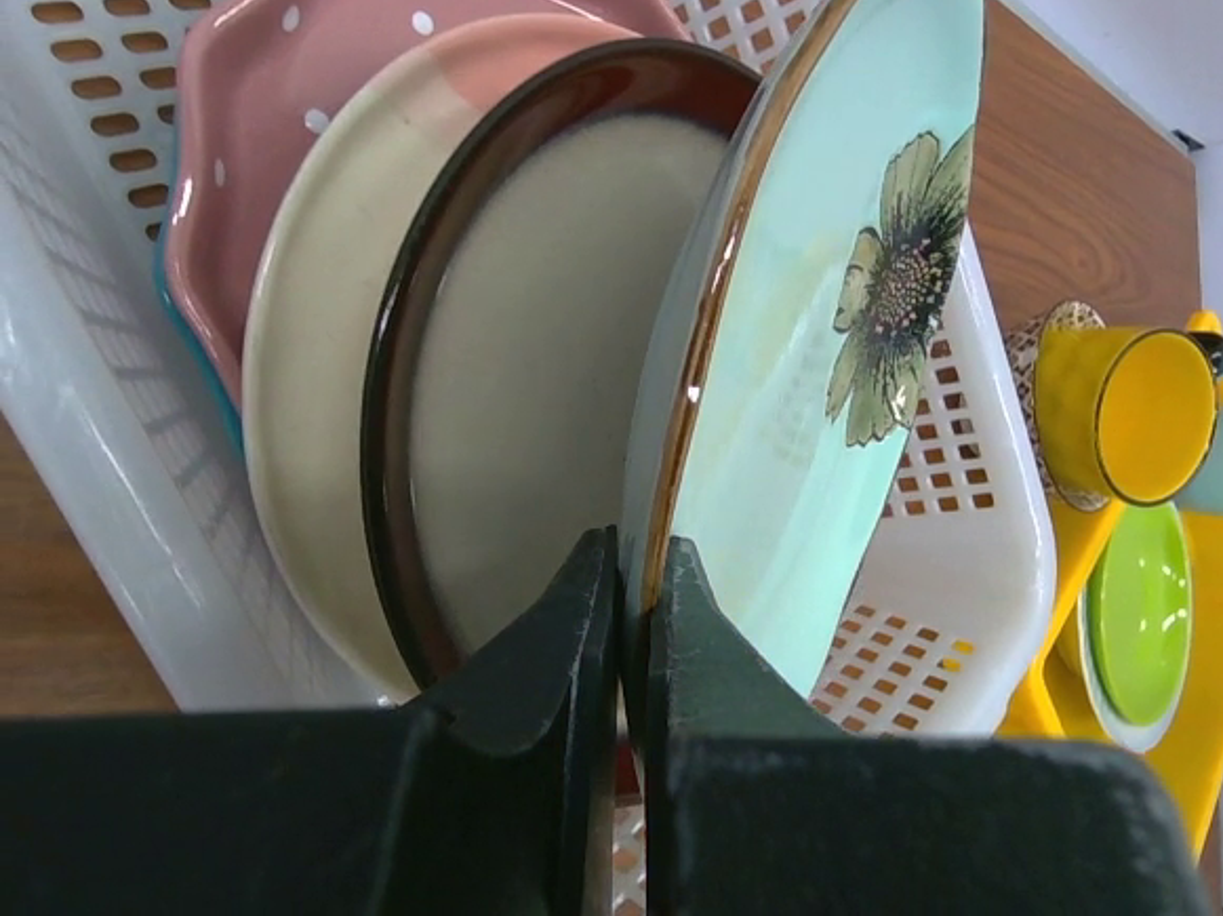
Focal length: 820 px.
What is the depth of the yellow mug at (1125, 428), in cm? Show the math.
Physical span ~ 8.5 cm
Edge pixels: (1125, 327), (1125, 500)
Span in the image = 500 - 327 = 173 px
Distance = focal length * physical span / span in the image = 820 * 8.5 / 173 = 40.3 cm
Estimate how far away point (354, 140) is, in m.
0.184
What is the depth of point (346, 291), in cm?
17.6
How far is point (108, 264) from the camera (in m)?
0.191
